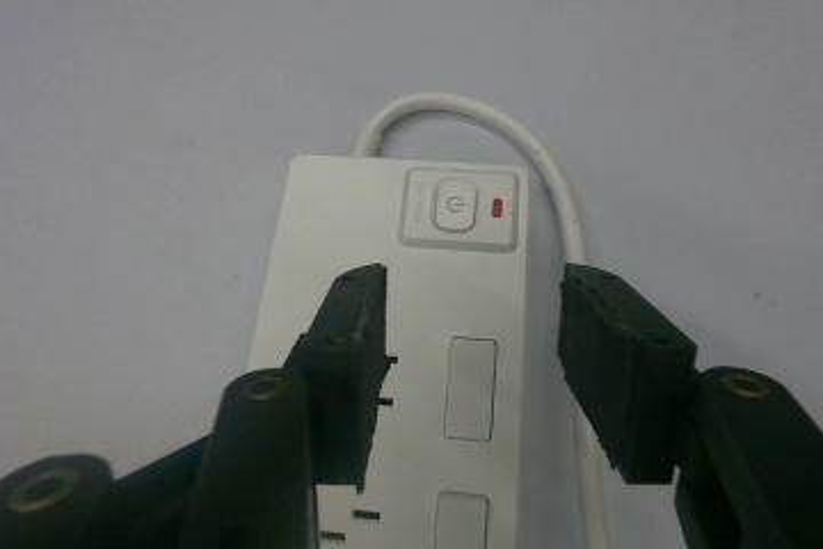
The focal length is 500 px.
- depth at the power button at <456, 207> (metres): 0.163
- the power button at <456, 207>_width (metres): 0.013
